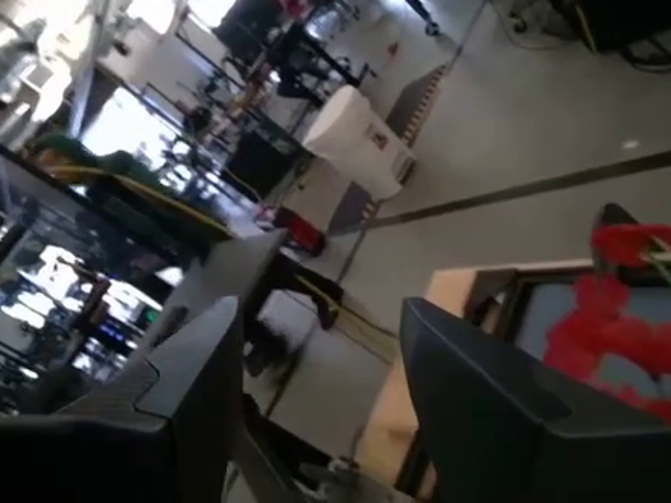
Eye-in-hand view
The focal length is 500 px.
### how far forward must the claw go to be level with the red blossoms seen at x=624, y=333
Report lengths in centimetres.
5.6 cm

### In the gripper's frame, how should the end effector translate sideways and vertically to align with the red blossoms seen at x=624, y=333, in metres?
Right 0.113 m / down 0.040 m

